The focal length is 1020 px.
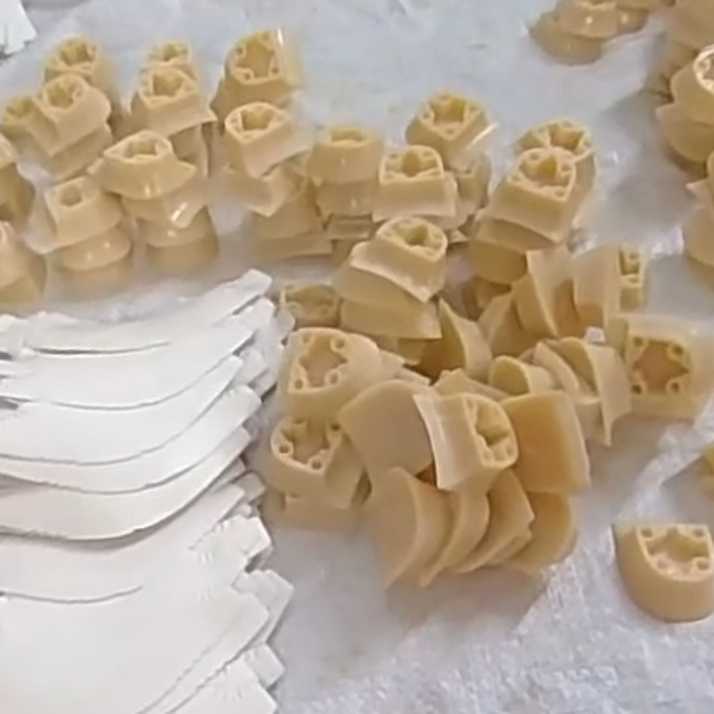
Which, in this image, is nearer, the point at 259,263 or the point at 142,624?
the point at 142,624

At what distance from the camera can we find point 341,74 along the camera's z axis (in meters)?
0.682

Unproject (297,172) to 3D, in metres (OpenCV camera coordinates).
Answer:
(-0.032, -0.099, 0.545)

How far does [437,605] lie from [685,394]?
0.138m

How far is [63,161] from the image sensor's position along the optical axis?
55.9 centimetres

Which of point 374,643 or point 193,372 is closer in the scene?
point 374,643

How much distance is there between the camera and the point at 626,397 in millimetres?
447

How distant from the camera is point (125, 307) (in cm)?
53.5

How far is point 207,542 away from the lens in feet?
1.391

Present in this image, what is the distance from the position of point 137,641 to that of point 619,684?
0.189 meters

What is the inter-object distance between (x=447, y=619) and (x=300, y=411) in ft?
0.343

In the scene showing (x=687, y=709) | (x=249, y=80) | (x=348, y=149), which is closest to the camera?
(x=687, y=709)

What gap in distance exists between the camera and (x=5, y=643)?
0.395 meters

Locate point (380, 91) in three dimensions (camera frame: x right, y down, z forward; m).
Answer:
(0.015, -0.172, 0.662)

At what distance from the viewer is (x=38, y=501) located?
424 millimetres

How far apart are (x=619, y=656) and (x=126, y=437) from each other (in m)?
0.222

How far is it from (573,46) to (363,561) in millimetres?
416

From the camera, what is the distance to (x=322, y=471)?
0.432 meters

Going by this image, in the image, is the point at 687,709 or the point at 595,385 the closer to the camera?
the point at 687,709

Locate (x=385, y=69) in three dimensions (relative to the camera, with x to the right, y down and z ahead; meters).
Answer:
(0.019, -0.193, 0.685)

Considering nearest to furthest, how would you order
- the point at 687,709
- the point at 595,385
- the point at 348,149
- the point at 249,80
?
the point at 687,709
the point at 595,385
the point at 348,149
the point at 249,80

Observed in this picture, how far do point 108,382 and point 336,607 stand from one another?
0.144 meters

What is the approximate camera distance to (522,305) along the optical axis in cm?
48.0
